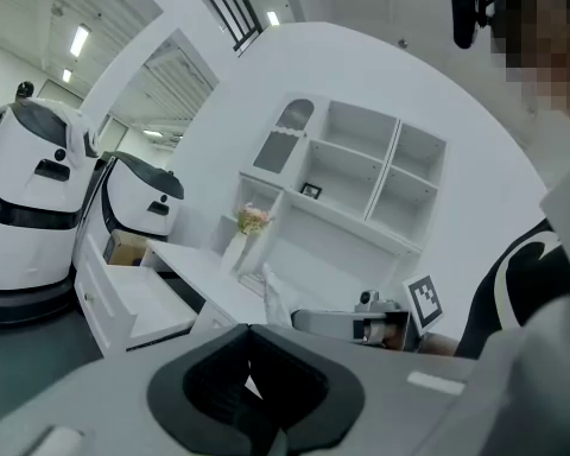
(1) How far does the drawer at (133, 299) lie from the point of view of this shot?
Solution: 493 millimeters
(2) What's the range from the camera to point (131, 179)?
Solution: 797 millimeters
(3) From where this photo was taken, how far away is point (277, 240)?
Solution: 1153 millimeters
